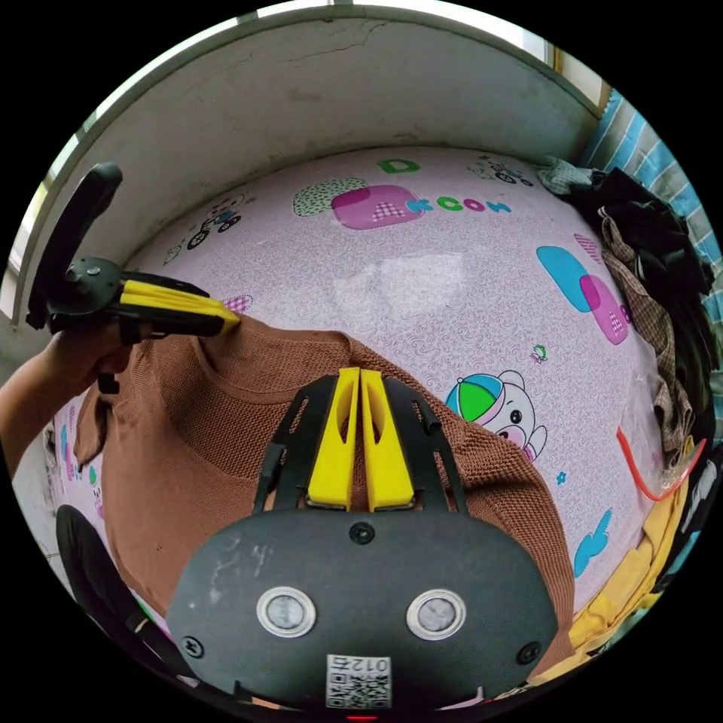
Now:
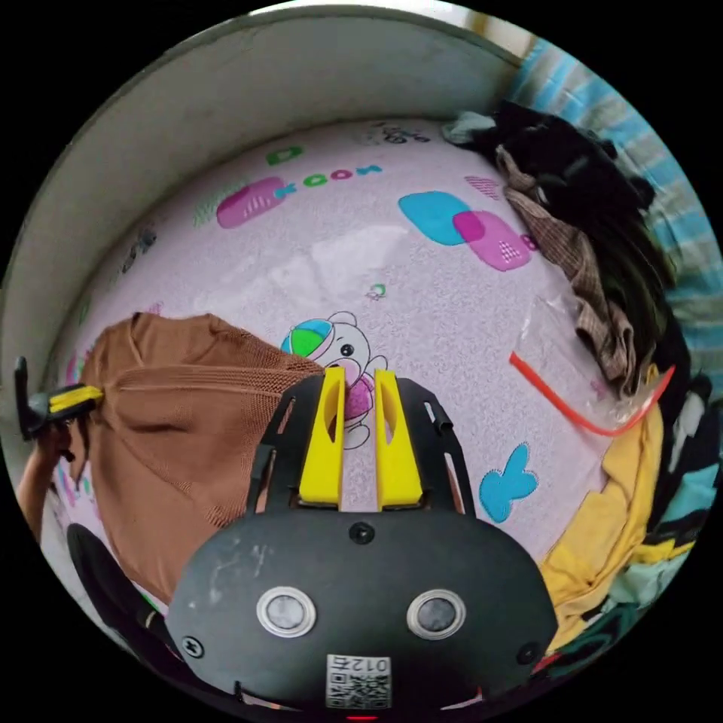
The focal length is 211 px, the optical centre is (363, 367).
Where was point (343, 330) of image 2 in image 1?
[513, 393]
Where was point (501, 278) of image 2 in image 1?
[614, 352]
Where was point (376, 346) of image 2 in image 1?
[539, 416]
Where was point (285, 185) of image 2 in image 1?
[416, 199]
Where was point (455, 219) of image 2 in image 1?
[581, 283]
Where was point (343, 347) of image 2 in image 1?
[513, 413]
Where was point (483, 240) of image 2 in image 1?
[600, 309]
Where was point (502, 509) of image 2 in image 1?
[583, 565]
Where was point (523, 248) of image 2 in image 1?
[623, 320]
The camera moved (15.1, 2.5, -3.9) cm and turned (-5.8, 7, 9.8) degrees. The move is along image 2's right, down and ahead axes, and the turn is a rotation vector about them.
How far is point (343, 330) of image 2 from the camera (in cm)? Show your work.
Same point in image 1: (513, 393)
Lens distortion: too large to triangulate
Estimated depth ≈ 23.8 cm
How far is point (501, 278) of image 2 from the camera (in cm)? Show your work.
Same point in image 1: (614, 352)
Lens distortion: too large to triangulate
Estimated depth ≈ 26.0 cm
